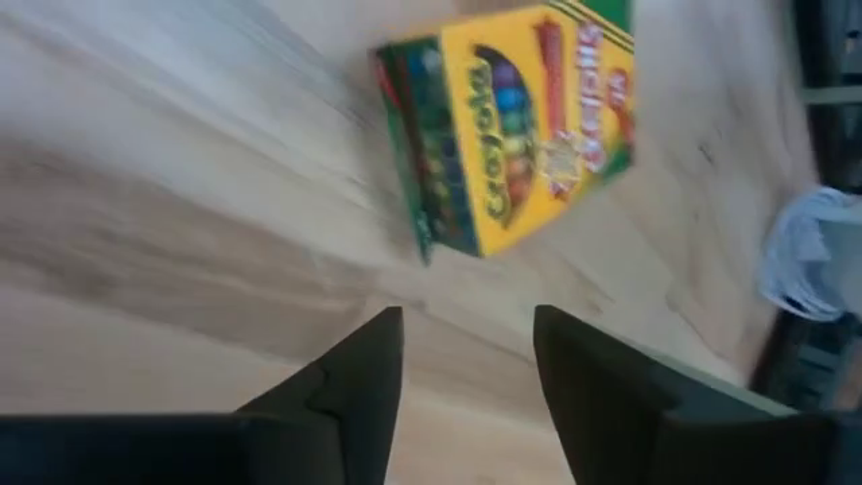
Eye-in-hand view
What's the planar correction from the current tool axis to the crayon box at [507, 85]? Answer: right: 1.4 cm, up: 5.6 cm
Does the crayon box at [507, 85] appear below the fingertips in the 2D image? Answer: nope
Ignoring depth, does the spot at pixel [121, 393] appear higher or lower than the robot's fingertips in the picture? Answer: lower
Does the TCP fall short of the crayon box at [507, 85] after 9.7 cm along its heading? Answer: nope
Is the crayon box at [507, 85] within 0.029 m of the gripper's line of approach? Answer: nope
